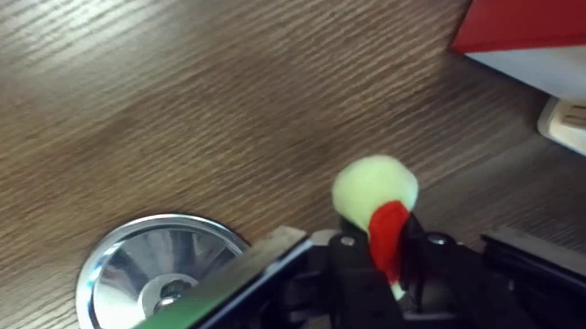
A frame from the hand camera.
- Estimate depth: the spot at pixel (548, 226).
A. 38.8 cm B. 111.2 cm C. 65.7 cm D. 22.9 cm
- D. 22.9 cm
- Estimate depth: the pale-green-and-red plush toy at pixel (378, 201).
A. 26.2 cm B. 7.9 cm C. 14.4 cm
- C. 14.4 cm
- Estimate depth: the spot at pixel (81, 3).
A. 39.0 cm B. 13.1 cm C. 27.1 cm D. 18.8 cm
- D. 18.8 cm
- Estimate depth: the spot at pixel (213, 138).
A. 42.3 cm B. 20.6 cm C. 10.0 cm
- B. 20.6 cm
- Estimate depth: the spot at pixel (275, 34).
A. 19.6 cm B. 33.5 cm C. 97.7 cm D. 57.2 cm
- A. 19.6 cm
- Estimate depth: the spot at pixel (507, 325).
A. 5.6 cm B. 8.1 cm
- B. 8.1 cm
